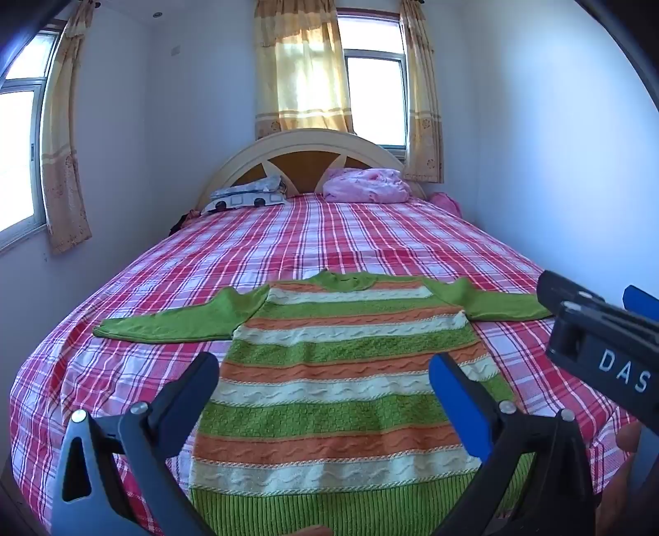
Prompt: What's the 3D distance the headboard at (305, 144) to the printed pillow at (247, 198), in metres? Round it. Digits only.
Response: 0.62

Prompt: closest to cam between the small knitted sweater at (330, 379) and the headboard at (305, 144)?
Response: small knitted sweater

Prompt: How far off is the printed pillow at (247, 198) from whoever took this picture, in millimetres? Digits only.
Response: 1595

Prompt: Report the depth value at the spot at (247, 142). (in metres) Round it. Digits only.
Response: 1.75

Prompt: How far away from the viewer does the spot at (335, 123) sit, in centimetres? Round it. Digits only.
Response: 170

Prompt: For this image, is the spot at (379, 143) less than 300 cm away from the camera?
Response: yep

